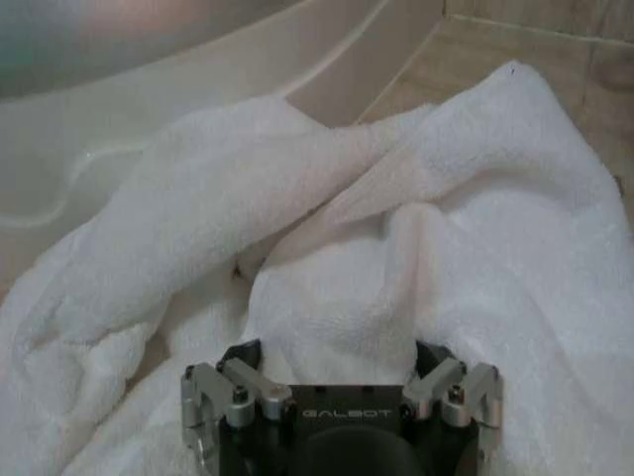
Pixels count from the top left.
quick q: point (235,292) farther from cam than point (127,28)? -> Nope.
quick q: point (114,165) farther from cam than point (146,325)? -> Yep.
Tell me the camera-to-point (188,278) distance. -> The depth is 23.1 centimeters.
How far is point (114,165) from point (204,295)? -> Best guess: 17.0 centimeters.
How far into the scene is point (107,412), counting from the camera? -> 21.5 centimeters or so.
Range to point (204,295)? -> Looks like 24.8 centimeters.
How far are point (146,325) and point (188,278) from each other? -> About 4.2 centimeters, straight-line.
